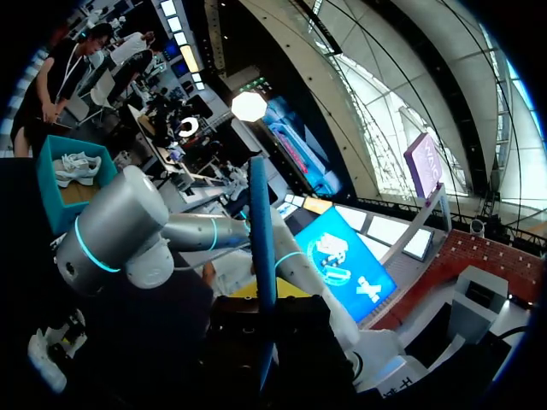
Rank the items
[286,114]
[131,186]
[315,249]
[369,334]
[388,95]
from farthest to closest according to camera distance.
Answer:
1. [286,114]
2. [388,95]
3. [315,249]
4. [369,334]
5. [131,186]

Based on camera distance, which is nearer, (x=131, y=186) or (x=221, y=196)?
(x=131, y=186)

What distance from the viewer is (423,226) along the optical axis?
2.290m

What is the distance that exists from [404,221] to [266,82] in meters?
5.817

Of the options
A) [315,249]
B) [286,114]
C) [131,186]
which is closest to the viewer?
[131,186]

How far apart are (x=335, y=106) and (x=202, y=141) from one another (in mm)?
4261

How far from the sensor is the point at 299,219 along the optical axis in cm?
640.2

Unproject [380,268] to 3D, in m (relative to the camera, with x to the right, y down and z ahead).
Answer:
(1.003, 0.549, 1.387)

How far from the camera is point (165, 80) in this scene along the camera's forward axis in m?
3.924

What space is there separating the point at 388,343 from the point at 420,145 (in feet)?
6.735

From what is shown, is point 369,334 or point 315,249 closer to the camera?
point 369,334

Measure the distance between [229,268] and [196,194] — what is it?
205.5 cm

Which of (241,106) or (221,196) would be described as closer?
(221,196)

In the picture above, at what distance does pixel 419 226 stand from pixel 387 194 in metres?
3.865

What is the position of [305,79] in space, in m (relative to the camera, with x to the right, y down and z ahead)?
(1.012, -3.903, 4.377)

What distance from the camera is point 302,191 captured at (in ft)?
22.234

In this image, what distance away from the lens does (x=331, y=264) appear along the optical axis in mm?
1504

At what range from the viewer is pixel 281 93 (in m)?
5.224

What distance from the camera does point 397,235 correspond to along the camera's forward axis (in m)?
2.715

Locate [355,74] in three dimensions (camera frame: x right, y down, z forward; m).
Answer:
(2.384, -3.859, 3.711)

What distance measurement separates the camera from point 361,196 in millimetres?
5933

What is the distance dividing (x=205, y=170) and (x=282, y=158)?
10.062 ft

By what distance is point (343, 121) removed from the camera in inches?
196.27
